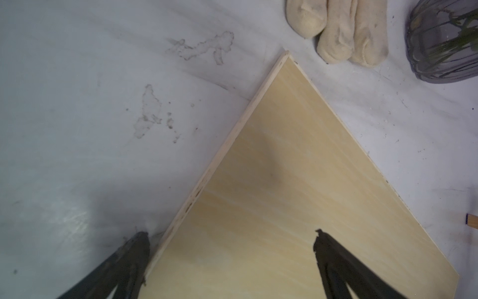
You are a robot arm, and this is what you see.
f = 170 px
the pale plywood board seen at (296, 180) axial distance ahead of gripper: 4.6 centimeters.
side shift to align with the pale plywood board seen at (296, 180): Right: 4.8 centimeters.
